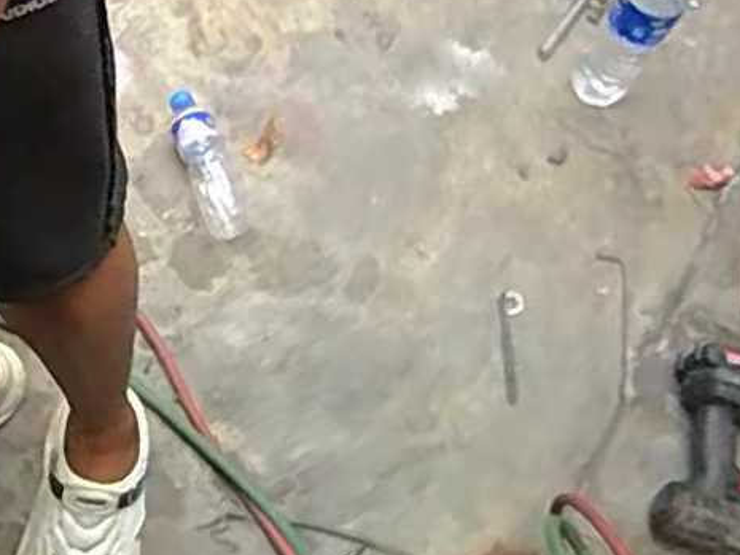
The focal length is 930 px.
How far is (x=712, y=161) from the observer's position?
1.379 meters

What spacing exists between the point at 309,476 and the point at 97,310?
0.422m

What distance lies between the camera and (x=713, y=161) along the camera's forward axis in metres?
1.376

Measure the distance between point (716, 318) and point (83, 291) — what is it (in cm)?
83.2

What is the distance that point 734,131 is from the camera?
1.398m

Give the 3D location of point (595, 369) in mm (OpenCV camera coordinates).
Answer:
(258, 111, 1197)

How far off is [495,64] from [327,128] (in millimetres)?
266

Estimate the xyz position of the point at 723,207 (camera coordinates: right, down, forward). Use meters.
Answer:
(0.437, -0.089, 1.326)

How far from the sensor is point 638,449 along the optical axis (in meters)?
1.140

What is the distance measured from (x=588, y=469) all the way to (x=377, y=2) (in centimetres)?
70.2

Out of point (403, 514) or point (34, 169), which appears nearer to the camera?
point (34, 169)

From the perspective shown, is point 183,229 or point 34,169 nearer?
point 34,169

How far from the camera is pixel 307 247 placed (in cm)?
120.5

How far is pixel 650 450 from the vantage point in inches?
44.94

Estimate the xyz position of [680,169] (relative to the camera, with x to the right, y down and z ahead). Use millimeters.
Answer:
(390, -140, 1340)

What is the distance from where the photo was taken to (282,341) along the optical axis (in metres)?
1.149

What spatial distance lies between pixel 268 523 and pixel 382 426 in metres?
0.180

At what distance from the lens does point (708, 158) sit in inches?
54.57

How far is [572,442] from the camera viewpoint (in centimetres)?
116.9

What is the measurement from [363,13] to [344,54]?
3.33 inches
